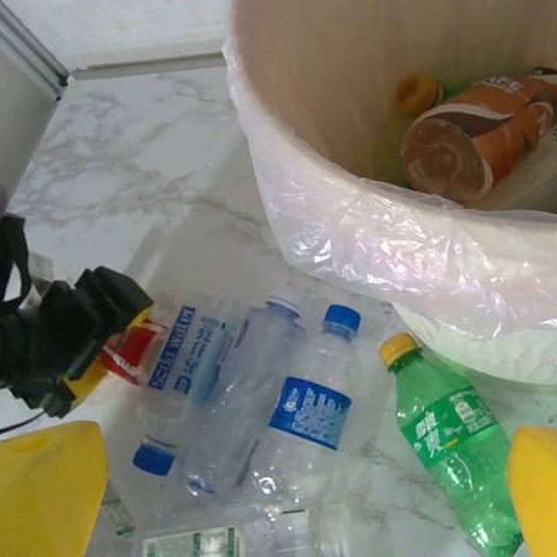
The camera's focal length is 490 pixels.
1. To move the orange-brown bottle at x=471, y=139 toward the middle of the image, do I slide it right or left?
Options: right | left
left
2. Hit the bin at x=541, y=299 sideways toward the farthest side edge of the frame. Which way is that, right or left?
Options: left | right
left
